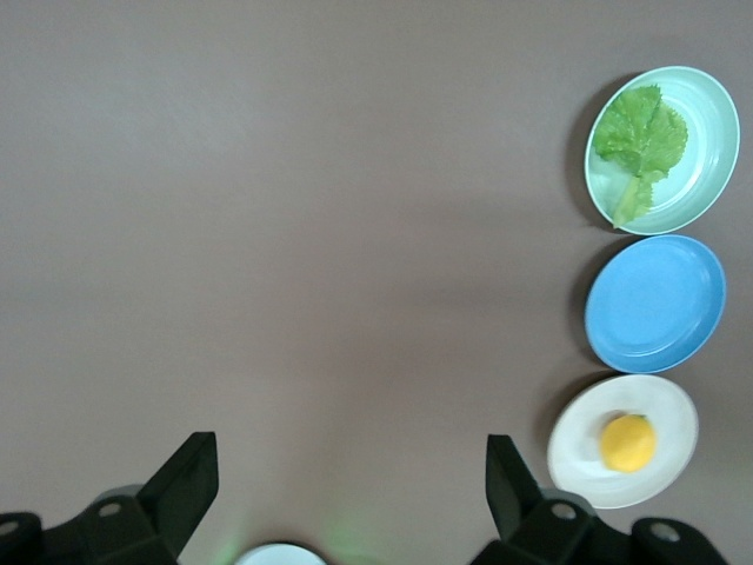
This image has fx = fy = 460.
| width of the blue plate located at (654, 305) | 20 centimetres. |
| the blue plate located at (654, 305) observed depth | 63 centimetres. |
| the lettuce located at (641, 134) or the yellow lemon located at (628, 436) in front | The lettuce. |
